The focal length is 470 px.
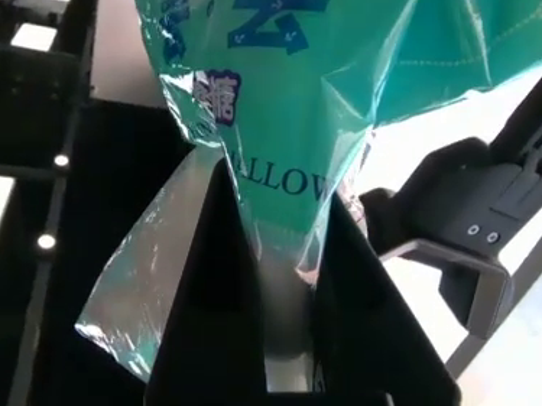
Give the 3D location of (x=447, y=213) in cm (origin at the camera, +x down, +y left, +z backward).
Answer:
(0.7, -12.5, -34.9)

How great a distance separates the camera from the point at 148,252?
127mm

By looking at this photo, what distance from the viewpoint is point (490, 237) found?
365 millimetres

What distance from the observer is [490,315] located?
1.313 ft

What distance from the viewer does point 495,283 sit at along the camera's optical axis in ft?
1.265

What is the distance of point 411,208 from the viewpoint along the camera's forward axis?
0.351 meters

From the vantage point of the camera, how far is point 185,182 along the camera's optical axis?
4.86 inches

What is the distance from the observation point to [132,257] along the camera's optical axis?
0.131 m

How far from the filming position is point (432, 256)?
0.368 m

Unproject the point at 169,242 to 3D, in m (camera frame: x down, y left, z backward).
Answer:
(0.010, 0.026, -0.122)

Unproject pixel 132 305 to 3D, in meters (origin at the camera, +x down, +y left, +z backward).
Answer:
(0.028, 0.038, -0.127)

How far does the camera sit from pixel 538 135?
1.084 feet
